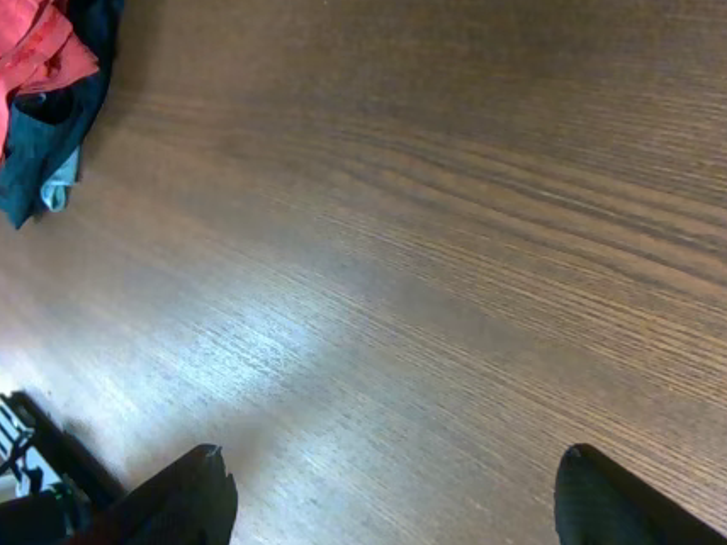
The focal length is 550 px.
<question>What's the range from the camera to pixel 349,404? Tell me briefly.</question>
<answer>Estimated at 32.4 centimeters.</answer>
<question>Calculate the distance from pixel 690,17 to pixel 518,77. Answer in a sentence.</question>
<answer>That's roughly 7.3 centimeters.</answer>
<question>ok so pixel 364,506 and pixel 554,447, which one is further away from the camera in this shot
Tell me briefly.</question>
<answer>Farther: pixel 364,506</answer>
